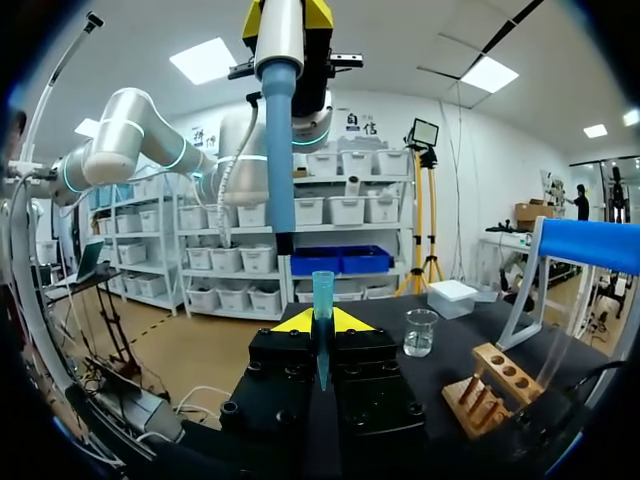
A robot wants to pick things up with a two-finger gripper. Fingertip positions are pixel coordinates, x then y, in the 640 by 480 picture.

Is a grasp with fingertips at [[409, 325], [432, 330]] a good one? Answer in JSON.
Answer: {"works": false, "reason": "too_narrow"}

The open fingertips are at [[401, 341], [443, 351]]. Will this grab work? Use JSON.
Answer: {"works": false, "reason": "misses"}

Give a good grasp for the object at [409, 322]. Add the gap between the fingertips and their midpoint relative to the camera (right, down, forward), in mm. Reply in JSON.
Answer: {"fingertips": [[399, 327], [440, 330]], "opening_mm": 85, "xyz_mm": [187, 187, 350]}

